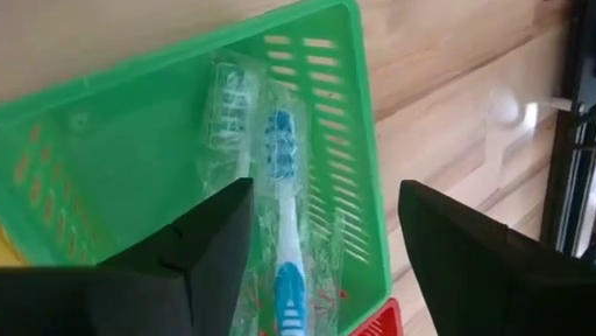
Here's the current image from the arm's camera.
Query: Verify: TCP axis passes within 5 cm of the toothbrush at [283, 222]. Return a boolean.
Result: true
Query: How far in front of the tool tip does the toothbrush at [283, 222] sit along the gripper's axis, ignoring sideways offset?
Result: Estimated 36 mm.
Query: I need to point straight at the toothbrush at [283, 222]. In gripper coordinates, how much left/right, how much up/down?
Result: You'd move 17 mm left and 34 mm down.
